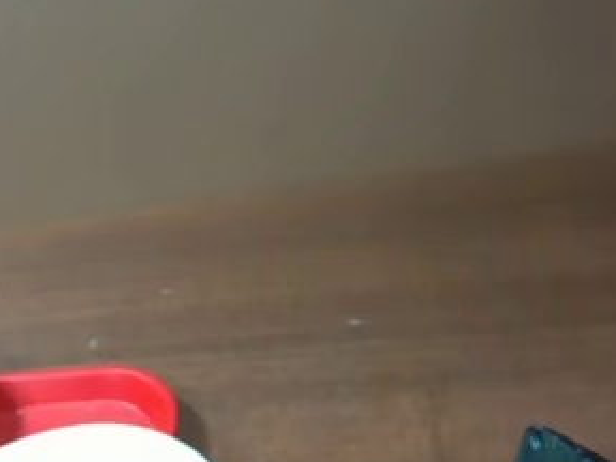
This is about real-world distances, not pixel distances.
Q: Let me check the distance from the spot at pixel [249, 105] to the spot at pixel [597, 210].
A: 27.0 centimeters
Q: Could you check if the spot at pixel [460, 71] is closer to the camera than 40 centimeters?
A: no
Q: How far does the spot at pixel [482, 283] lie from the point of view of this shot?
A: 46.3 centimeters
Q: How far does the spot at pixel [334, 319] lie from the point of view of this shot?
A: 44.1 centimeters
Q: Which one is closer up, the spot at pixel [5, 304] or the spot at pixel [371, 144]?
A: the spot at pixel [5, 304]
